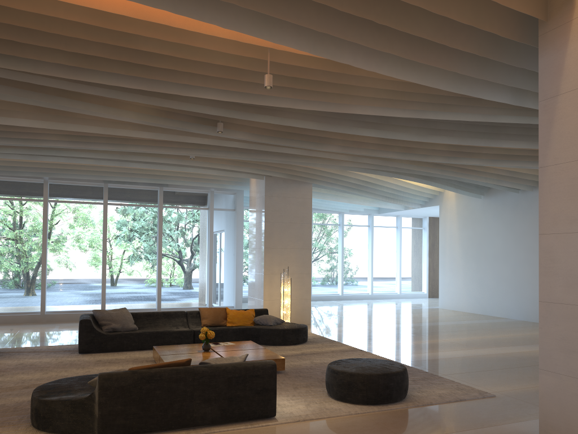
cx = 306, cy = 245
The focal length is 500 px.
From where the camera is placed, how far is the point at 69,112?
7321 millimetres

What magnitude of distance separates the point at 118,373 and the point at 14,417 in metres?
1.43

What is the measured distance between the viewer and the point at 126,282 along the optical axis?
13.2 m

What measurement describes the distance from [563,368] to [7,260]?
12288 mm

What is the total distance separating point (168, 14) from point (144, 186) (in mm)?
8939

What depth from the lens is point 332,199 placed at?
52.9ft

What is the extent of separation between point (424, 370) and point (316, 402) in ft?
7.87

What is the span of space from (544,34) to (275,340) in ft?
21.2

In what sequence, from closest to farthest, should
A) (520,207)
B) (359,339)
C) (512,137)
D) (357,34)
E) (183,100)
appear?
(357,34) < (183,100) < (512,137) < (359,339) < (520,207)

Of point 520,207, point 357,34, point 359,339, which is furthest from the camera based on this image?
point 520,207

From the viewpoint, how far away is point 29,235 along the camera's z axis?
12353 millimetres

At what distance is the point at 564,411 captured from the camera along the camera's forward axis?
173 inches

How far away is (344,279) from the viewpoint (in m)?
20.2

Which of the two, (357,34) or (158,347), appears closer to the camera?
(357,34)

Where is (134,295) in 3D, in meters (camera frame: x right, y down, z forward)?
(-4.58, 1.32, 13.30)

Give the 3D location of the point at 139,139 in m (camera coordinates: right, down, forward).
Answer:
(-2.91, -1.86, 8.76)

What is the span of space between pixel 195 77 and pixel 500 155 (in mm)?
6422

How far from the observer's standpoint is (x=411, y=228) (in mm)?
21500

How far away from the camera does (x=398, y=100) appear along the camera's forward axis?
6.49 metres

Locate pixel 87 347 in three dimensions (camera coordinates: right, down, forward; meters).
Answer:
(-3.61, 1.67, 8.25)

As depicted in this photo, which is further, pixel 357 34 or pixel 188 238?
pixel 188 238

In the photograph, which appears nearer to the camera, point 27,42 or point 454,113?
point 27,42

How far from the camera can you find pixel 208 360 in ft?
16.5
